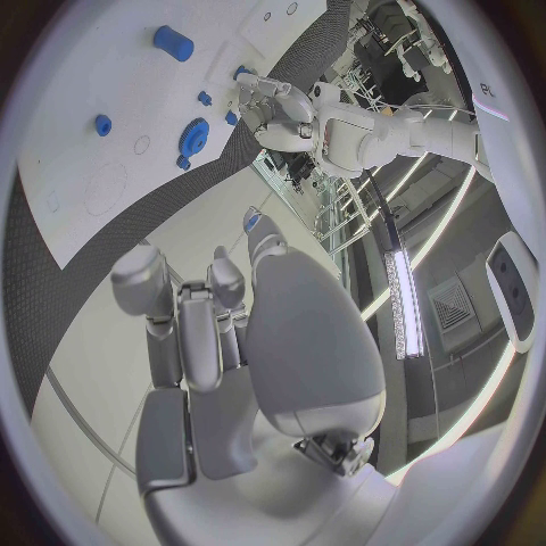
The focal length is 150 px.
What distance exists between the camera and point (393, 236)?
57.3 cm

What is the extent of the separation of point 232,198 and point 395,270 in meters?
1.137

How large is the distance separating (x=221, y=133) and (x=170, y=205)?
186 mm

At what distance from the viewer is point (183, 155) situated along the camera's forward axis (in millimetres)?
211

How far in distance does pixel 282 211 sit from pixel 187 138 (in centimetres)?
119.5

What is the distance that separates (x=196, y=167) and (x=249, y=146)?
29.2 cm

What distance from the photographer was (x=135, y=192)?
0.581 feet

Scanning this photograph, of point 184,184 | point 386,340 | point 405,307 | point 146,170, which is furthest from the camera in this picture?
point 386,340

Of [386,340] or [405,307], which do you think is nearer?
[405,307]

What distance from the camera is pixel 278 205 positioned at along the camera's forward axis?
1.324 m

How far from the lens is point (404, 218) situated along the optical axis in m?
2.824

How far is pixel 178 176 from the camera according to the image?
0.892 feet

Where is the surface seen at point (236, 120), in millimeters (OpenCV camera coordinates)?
(-66, -249, 251)

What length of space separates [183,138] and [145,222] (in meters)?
0.173

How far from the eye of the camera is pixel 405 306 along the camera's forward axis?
46.5 centimetres

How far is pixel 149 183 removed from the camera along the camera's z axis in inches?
7.72

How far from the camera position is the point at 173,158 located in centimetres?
21.0

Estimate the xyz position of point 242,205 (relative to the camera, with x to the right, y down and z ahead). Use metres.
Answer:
(-0.210, -0.445, 1.212)

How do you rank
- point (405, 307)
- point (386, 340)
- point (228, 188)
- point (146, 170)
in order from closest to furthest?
1. point (146, 170)
2. point (405, 307)
3. point (228, 188)
4. point (386, 340)

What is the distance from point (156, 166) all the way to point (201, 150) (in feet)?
0.401

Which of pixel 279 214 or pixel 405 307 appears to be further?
pixel 279 214

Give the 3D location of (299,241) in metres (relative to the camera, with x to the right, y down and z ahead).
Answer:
(0.277, -0.222, 1.340)
